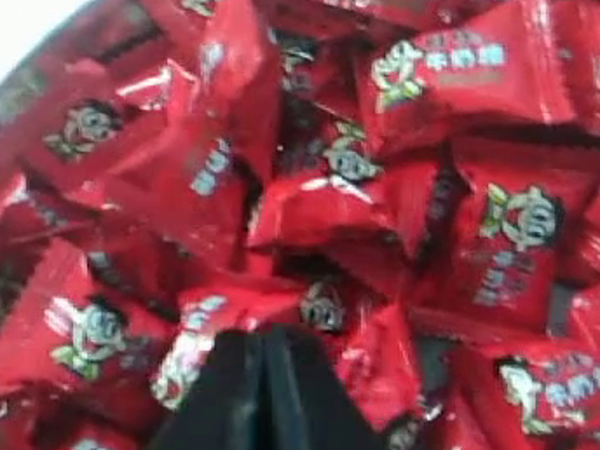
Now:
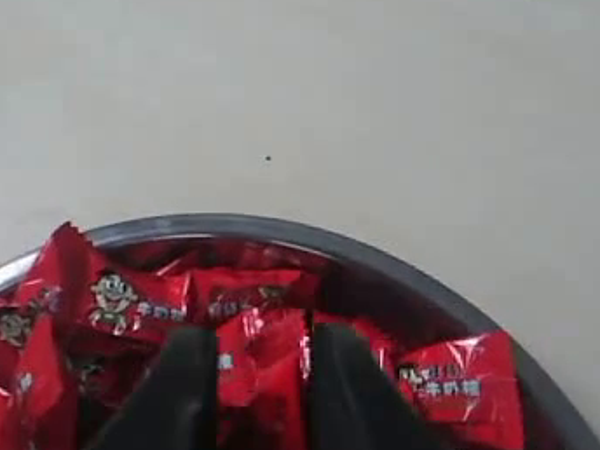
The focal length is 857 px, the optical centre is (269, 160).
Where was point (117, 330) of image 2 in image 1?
[339, 0]
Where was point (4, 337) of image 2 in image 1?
[188, 3]
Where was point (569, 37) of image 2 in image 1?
out of view
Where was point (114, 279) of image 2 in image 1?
out of view
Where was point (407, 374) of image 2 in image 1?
out of view
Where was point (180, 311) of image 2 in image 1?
out of view
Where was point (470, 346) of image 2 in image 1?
out of view
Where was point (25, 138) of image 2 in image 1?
out of view
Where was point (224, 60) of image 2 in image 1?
out of view
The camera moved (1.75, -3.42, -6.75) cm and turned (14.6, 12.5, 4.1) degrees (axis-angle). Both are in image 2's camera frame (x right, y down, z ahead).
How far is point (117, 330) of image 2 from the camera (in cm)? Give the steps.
Match in image 1: (339, 0)
Lens distortion: small
Corrected for the turn = (339, 0) rotated by (-14.6, -12.5, -4.1) degrees = (147, 223)
Shift in y = 223 - 330 = -107 px
Pixels from centre = 223 - 160 = 63 px
Depth = (focal length * move down - pixels from centre * move ahead) / shift = (857 * (-3.42) - 63 * (-6.75)) / (-107) = (-2930.94 - (-425.25)) / (-107) = -2505.69 / (-107) = 23.4 cm
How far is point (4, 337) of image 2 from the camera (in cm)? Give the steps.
Match in image 1: (188, 3)
Lens distortion: small
Corrected for the turn = (188, 3) rotated by (-14.6, -12.5, -4.1) degrees = (-10, 235)
Shift in y = 235 - 337 = -102 px
Pixels from centre = 235 - 160 = 75 px
Depth = (focal length * move down - pixels from centre * move ahead) / shift = (857 * (-3.42) - 75 * (-6.75)) / (-102) = (-2930.94 - (-506.25)) / (-102) = -2424.69 / (-102) = 23.8 cm
